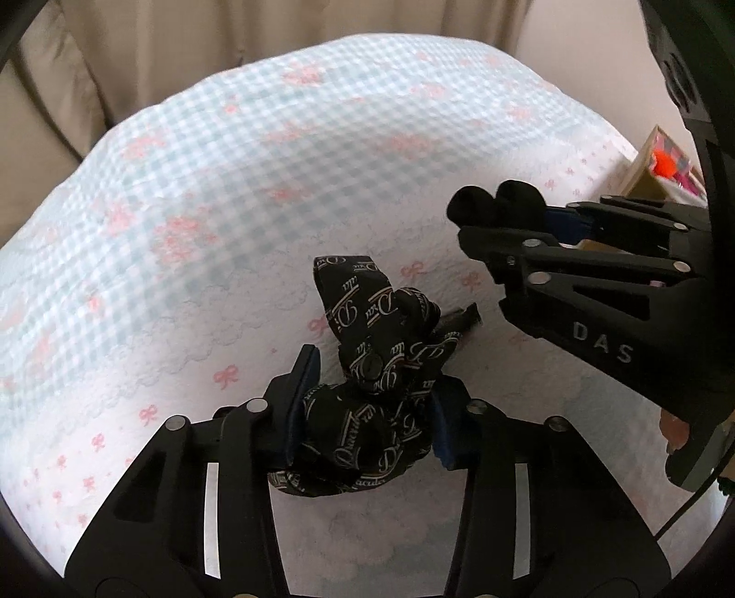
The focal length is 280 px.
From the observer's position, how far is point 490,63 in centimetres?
39.2

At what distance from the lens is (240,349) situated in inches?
5.70

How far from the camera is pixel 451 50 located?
378mm

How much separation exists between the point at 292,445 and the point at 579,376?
6.57 inches

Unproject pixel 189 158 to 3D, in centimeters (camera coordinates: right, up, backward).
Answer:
(-17.2, 12.1, -21.3)

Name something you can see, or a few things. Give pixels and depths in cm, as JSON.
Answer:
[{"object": "gingham bedspread", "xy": [230, 207], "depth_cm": 20.2}, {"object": "crumpled black logo-print scarf", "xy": [368, 391], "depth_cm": 9.4}]

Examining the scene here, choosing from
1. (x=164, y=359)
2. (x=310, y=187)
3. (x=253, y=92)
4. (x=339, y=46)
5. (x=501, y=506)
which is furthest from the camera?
(x=339, y=46)

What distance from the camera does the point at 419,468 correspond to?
0.366ft

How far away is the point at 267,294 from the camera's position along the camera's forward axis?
0.164 metres

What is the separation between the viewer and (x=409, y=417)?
93 mm

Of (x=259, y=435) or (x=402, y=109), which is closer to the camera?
(x=259, y=435)

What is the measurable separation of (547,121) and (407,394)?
470 millimetres

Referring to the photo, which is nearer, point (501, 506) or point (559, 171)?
point (501, 506)

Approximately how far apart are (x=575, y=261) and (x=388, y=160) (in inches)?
7.83

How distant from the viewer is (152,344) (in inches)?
5.55

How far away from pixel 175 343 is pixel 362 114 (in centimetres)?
27.8

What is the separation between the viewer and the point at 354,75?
0.950ft

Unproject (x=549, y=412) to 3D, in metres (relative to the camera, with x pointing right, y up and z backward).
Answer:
(0.103, -0.072, -0.125)
